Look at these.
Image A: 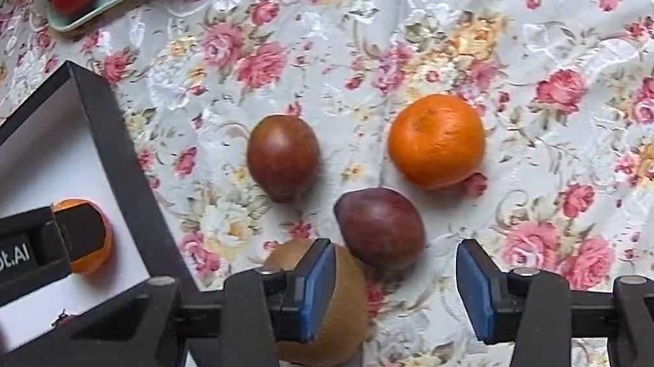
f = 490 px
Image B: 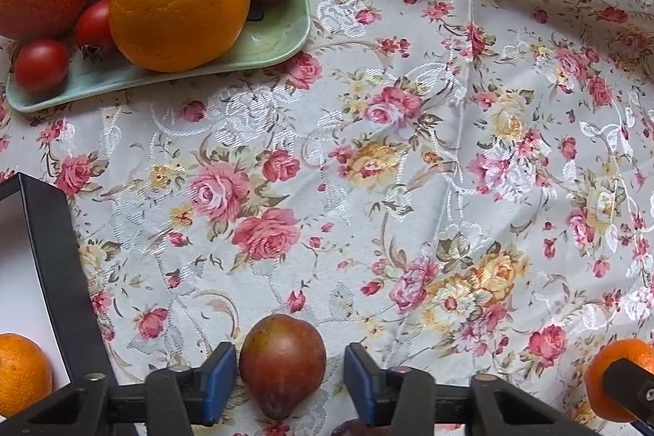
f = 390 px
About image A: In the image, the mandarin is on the right.
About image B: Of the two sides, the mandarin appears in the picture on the left.
